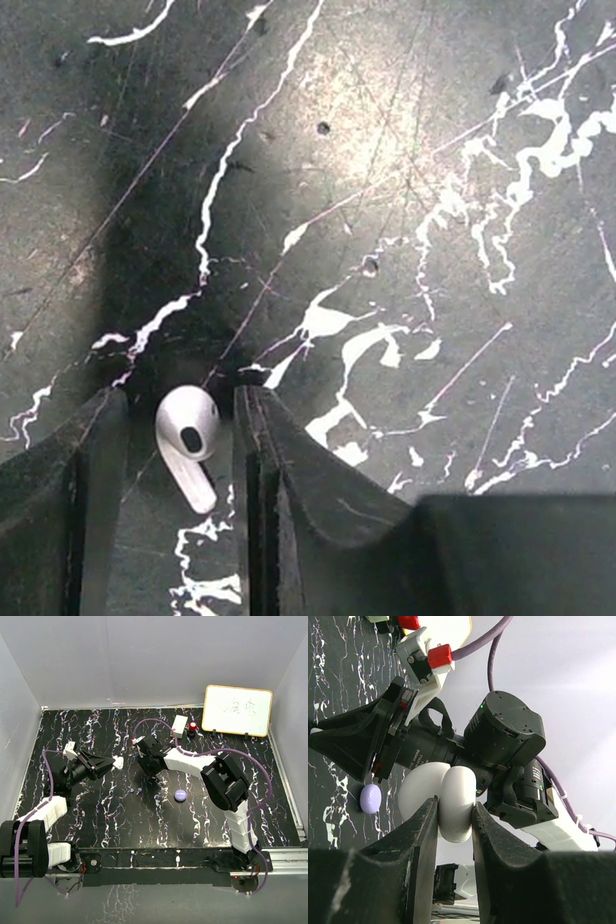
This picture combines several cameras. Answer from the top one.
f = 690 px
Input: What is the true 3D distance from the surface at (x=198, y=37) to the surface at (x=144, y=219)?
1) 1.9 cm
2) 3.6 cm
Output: 2
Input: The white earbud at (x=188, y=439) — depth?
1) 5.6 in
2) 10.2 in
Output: 1
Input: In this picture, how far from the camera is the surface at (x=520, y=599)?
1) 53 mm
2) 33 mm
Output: 2
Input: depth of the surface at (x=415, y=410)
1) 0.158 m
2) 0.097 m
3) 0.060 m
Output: 1
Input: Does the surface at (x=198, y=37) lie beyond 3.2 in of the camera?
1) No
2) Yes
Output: 2
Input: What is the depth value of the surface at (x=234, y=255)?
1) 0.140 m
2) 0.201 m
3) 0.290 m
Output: 1
